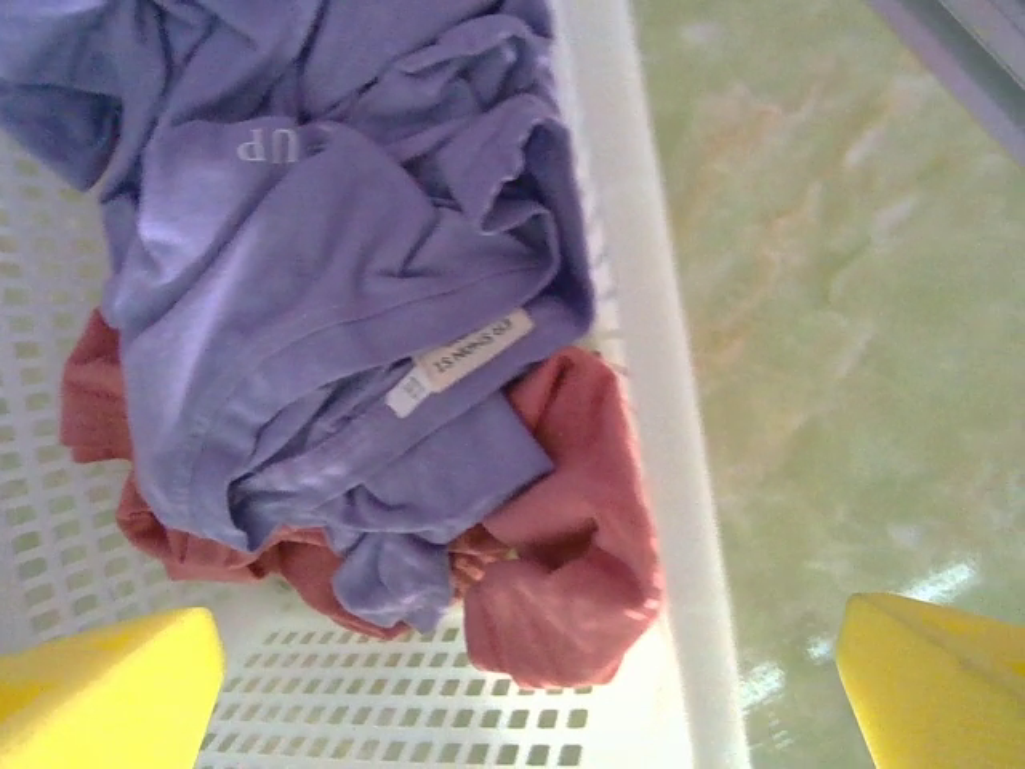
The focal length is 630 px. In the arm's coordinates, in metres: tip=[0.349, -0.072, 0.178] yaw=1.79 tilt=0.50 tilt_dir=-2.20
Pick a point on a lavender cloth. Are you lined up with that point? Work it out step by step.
Lavender cloth: pixel (340, 191)
Where the gripper would land: (627, 498)
Offset right in the image ≈ -0.093 m
Offset up in the image ≈ 0.093 m
Image right, in the arm's axes = (cos(yaw), sin(yaw)) = (cos(1.79), sin(1.79)) = (-0.217, 0.976)
Image up, in the arm's axes = (-sin(yaw), cos(yaw)) = (-0.976, -0.217)
Move = offset right · image right + offset up · image up = -0.093 · (-0.217, 0.976) + 0.093 · (-0.976, -0.217) = (-0.071, -0.111) m
Target = tip + move = (0.349, -0.072) + (-0.071, -0.111) = (0.278, -0.183) m
Length of the move = √((-0.071)² + (-0.111)²) = 0.132 m
Lined up (within 0.02 m)? 0.132 ≥ 0.02, so no
